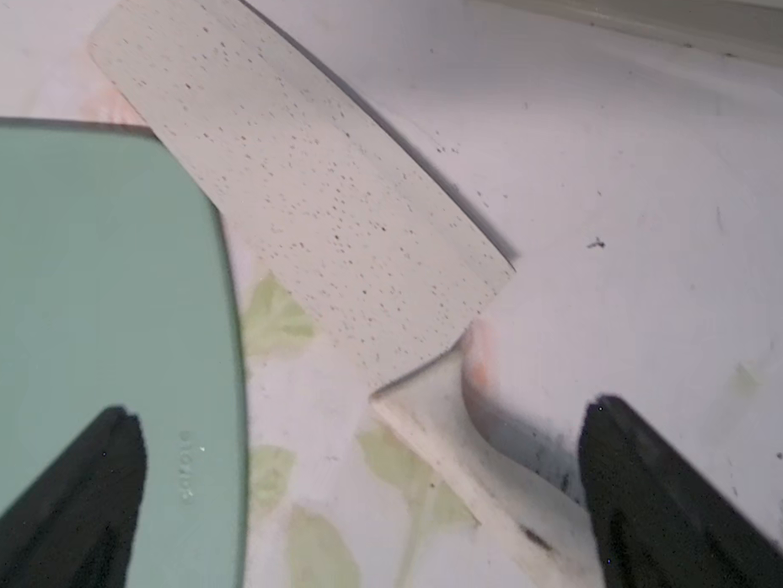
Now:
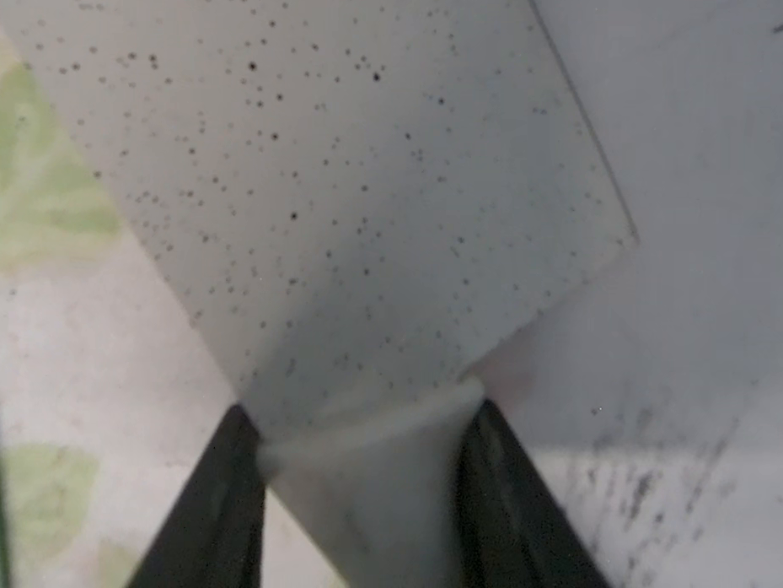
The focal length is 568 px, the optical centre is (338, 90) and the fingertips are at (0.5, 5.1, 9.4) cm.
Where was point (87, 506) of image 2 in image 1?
[287, 483]
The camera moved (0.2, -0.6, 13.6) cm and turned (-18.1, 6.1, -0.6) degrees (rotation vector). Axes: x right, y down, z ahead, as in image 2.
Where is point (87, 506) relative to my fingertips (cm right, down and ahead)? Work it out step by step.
In image 1: (287, 483)
Lens distortion: small, but non-square pixels can throw off triangulation
Estimated depth ≈ 10.1 cm
Right of the camera ≈ -4.5 cm
Down from the camera ≈ 6.9 cm
Offset = (right, down, depth) - fingertips = (-4.5, 6.9, 10.1) - (0.5, 5.1, 9.4) = (-5.0, 1.8, 0.7) cm
Between the fingers? no
